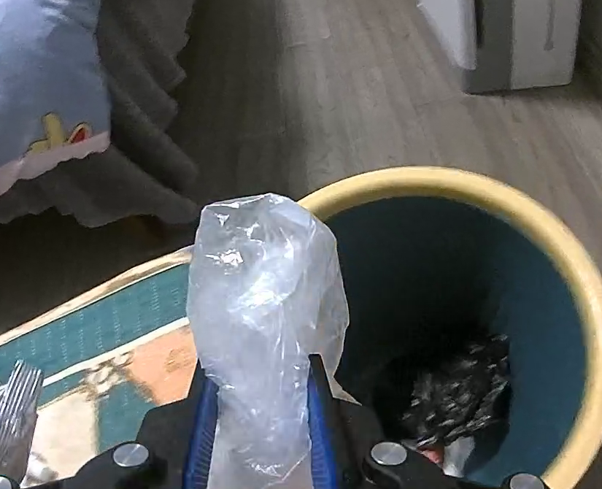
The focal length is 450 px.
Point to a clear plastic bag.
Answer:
[266,312]

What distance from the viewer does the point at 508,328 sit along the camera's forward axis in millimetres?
362

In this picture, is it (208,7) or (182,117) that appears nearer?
(182,117)

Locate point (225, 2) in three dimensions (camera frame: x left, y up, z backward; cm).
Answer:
(21.6, 75.0, -123.0)

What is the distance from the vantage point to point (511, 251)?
1.000ft

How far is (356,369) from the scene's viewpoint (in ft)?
1.455

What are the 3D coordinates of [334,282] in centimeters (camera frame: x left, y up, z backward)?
(-0.9, -1.0, -11.4)

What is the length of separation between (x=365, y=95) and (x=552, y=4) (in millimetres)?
391

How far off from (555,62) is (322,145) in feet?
1.529

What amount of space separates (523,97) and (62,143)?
0.736 metres

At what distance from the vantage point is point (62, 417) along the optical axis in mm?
302

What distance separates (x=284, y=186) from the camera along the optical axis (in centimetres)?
71.2

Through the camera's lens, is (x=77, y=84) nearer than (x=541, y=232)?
No

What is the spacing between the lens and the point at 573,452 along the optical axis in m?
0.188

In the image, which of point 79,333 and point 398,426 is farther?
point 398,426

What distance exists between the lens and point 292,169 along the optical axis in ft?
2.398

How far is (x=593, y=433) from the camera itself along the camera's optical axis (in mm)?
189

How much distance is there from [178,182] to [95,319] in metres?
0.318
